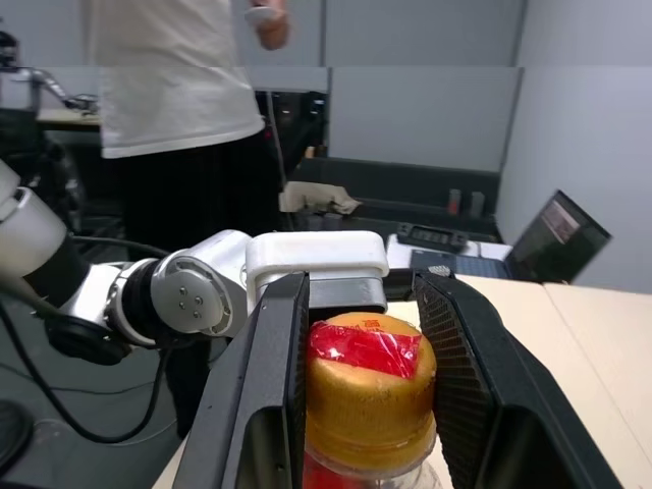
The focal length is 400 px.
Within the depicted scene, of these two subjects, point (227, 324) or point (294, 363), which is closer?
point (294, 363)

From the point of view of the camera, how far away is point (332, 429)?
0.267 feet

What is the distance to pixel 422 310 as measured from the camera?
0.090 meters

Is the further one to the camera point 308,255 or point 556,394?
point 308,255

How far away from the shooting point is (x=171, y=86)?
0.828 m

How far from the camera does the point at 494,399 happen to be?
61 millimetres

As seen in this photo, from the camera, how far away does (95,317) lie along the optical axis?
29.4cm

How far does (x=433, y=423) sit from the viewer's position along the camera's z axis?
0.266ft

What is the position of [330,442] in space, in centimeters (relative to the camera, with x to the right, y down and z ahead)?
(0.2, 4.1, 8.2)

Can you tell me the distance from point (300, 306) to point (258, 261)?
4.9 cm

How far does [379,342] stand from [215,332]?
0.219m

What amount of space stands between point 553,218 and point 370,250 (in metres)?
0.944

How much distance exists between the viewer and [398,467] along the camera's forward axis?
0.081 metres

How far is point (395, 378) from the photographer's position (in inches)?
2.99

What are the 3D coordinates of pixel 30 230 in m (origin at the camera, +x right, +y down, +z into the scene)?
(-0.195, -0.010, 0.263)

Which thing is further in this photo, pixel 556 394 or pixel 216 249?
pixel 216 249

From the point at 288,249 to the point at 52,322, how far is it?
0.846ft
